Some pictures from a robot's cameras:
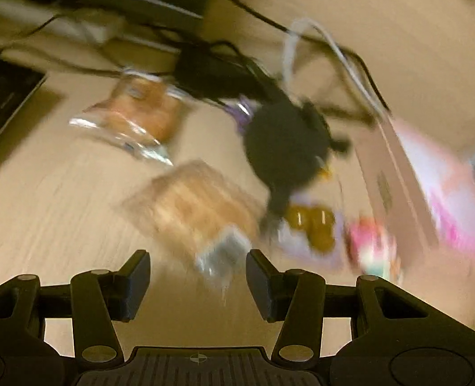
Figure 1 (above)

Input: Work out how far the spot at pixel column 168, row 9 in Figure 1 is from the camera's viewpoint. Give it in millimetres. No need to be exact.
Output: 233
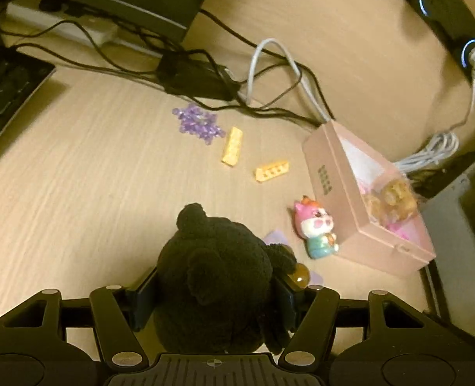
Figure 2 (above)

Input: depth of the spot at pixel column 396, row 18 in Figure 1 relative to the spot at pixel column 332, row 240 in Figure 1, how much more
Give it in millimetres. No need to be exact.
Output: 65
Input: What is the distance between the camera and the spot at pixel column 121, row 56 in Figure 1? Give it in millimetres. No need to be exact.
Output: 339
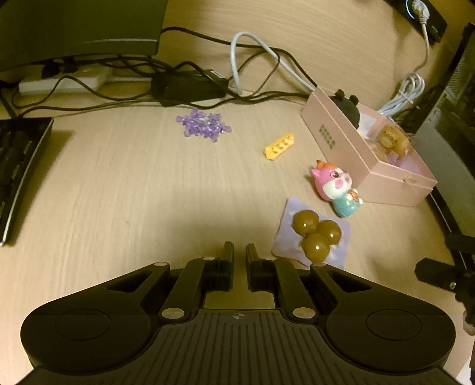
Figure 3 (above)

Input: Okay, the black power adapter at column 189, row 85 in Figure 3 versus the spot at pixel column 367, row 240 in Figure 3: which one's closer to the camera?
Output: spot at pixel column 367, row 240 in Figure 3
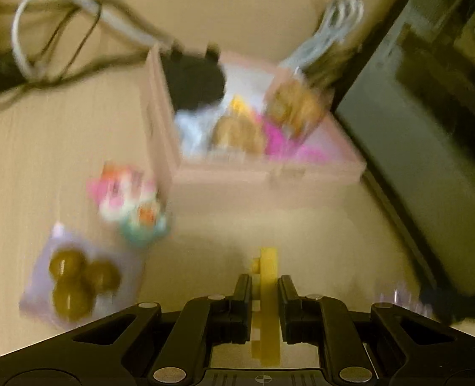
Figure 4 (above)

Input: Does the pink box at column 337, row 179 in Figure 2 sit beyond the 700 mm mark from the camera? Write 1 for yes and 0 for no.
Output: 0
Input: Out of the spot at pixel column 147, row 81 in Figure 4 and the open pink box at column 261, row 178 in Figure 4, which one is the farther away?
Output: spot at pixel column 147, row 81 in Figure 4
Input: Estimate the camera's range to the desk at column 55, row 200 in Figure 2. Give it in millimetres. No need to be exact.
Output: 195
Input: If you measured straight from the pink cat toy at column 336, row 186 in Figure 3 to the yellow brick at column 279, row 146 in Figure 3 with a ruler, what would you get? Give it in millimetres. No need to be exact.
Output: 96
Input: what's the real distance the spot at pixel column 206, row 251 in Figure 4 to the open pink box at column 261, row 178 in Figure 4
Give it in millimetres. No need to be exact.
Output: 76
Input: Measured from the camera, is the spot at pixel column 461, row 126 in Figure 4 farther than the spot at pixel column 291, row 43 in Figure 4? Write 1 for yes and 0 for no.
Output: 0
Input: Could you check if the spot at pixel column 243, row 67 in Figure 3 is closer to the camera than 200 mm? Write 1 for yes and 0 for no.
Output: 0
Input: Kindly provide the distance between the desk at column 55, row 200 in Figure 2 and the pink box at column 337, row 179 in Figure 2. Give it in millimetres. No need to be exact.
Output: 320
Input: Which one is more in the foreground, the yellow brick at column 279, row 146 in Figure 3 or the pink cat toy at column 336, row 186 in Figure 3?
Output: pink cat toy
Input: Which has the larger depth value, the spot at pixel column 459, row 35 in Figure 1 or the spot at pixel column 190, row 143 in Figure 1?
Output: spot at pixel column 459, row 35 in Figure 1
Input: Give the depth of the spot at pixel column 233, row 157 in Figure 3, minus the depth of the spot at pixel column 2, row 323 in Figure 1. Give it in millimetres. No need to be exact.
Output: 190
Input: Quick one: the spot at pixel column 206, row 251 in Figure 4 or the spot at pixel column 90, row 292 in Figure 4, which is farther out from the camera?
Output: spot at pixel column 206, row 251 in Figure 4
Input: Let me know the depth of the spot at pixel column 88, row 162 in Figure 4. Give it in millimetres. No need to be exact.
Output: 269
